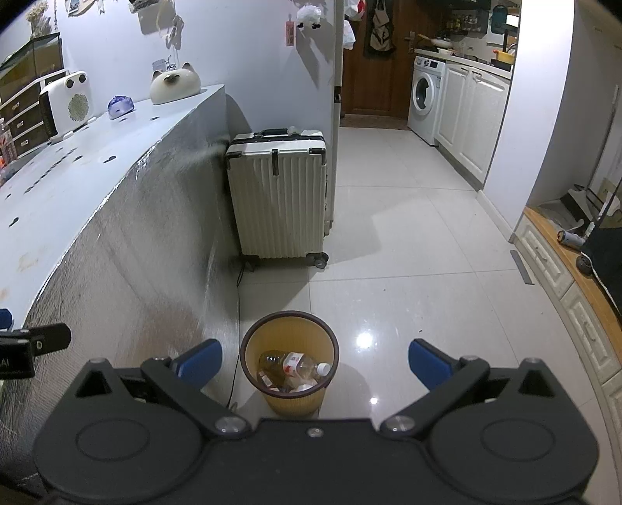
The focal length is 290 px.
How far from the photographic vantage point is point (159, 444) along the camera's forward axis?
1.73 inches

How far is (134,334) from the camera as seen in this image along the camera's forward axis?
358 mm

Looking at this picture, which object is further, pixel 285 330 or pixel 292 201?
pixel 292 201

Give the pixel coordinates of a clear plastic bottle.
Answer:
[294,363]

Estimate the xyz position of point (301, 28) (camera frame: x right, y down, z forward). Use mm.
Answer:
(-56, -845, 750)

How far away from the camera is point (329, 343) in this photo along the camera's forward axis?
741mm

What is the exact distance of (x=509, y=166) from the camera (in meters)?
1.347

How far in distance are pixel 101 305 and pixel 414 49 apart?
3.242m

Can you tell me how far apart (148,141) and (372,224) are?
122.2 centimetres

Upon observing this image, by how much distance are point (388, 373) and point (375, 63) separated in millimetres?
2974

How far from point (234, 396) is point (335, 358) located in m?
0.406

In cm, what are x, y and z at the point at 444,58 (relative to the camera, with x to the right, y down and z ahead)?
(105.5, -175.8, 176.5)

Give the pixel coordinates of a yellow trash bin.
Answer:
[295,404]

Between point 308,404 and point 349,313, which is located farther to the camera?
point 349,313

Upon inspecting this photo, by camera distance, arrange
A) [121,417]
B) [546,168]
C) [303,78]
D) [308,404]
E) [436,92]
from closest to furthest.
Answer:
[121,417], [308,404], [303,78], [546,168], [436,92]

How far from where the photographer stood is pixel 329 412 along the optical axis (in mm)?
828

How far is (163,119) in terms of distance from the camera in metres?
0.564

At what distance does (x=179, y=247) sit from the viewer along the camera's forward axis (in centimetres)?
54.9

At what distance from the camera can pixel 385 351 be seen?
38.65 inches
